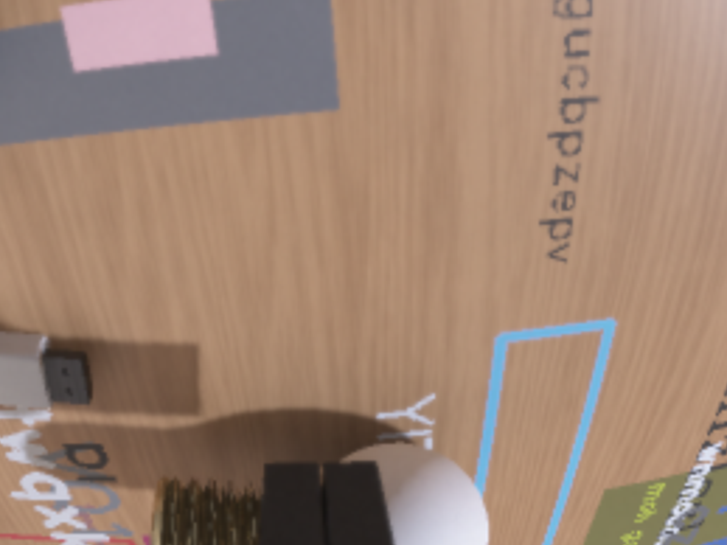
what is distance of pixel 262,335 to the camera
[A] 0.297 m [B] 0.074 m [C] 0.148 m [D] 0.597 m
[C]
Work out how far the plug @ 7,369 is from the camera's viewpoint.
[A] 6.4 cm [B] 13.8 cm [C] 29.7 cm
[B]
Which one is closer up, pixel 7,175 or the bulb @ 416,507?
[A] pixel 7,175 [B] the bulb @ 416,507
[A]
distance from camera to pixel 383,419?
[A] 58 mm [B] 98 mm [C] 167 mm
[C]
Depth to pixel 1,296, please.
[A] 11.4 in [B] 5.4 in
[B]
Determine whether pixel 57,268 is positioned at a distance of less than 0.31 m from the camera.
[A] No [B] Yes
[B]
